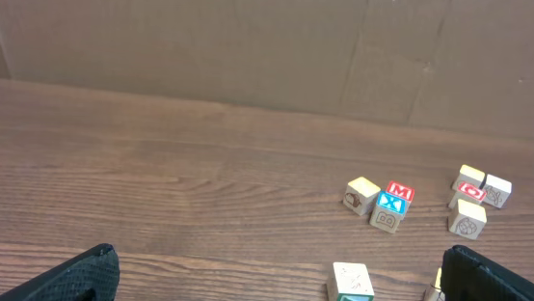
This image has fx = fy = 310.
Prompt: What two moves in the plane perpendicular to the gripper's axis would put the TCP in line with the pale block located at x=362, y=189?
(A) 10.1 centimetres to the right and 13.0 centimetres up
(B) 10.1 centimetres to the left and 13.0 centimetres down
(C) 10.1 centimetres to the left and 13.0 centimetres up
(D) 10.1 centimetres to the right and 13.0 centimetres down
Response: D

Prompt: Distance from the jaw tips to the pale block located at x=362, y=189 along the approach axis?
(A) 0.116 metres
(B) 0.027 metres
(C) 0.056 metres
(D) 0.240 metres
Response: D

